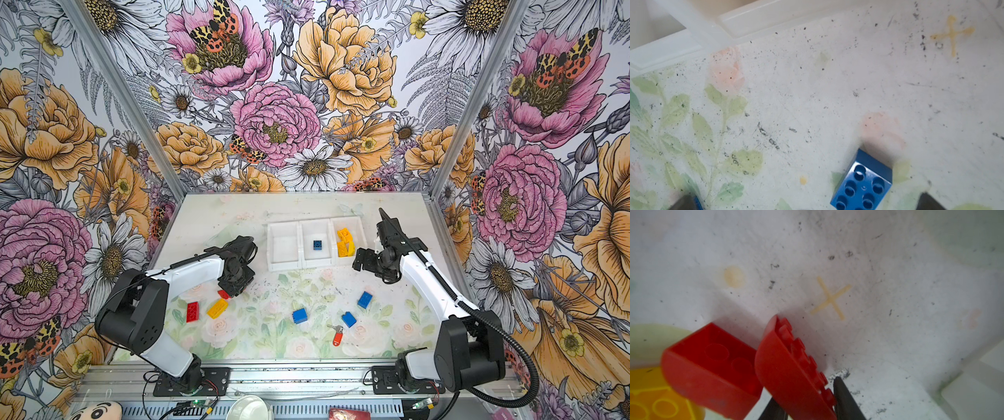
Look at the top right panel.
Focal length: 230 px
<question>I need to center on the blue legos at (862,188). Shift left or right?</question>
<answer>Right</answer>
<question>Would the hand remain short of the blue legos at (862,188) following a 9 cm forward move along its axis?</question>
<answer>No</answer>
